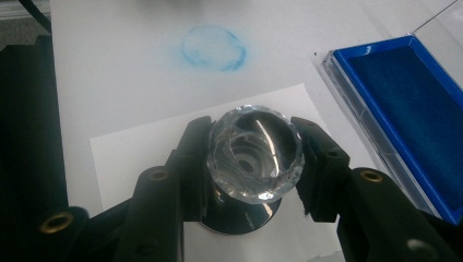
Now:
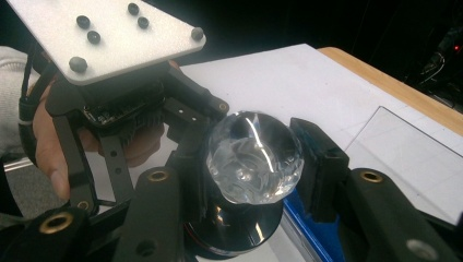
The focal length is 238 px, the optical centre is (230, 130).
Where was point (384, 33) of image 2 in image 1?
out of view
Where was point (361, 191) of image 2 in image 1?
on the gripper
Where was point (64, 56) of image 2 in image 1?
out of view
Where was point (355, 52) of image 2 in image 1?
out of view
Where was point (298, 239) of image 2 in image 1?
[355, 115]
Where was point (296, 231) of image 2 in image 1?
[355, 105]
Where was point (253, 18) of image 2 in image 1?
out of view
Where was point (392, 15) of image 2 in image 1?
out of view
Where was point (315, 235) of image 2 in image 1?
[383, 111]
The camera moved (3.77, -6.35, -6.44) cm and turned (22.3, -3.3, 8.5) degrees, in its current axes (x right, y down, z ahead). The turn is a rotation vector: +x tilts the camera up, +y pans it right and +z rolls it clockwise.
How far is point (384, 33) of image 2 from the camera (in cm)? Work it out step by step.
In image 1: out of view, so can't triangulate
Depth ≈ 125.6 cm
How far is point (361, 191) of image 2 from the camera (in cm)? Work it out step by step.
In image 1: it moves with the camera, so can't triangulate
Depth ≈ 6.2 cm
